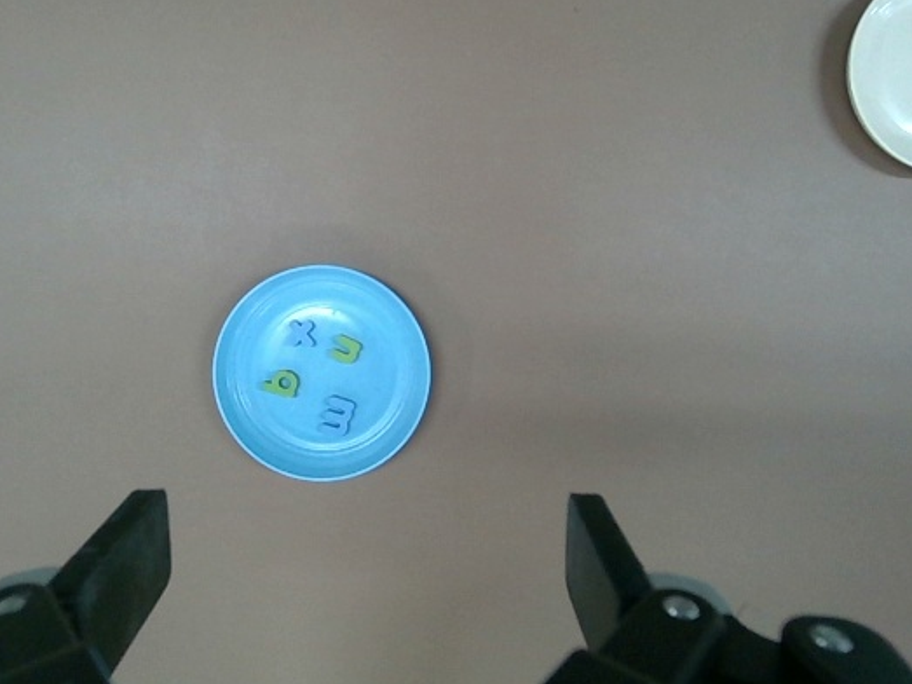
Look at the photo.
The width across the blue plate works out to 20 centimeters.
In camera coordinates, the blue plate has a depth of 64 centimeters.
